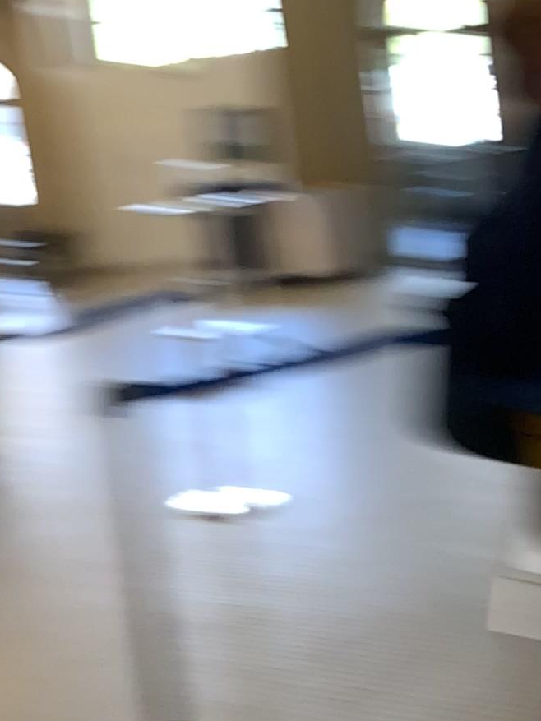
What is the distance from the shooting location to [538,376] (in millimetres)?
1949

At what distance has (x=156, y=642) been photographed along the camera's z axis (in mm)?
4077

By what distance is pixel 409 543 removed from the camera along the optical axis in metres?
4.75

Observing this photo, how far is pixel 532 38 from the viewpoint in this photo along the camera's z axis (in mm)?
1877
